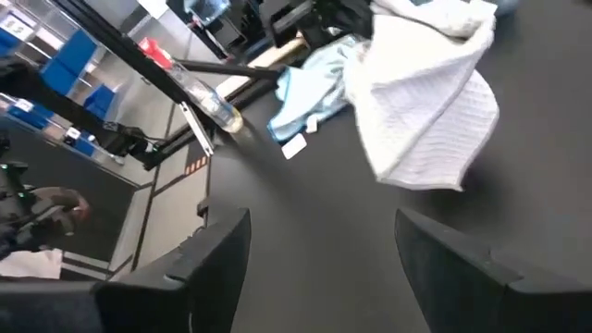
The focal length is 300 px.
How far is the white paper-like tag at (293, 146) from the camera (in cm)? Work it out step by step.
Actual size ~ 5.0 cm
Endpoints: (284, 154), (303, 138)
Size in the image = sqrt((303 - 284)**2 + (154 - 138)**2) = 25 px
Distance from the camera = focal length * actual size / size in the image = 300 * 5.0 / 25 = 60.0 cm
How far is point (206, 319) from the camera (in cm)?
6.7
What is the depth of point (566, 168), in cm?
32.2
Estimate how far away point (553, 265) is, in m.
0.287
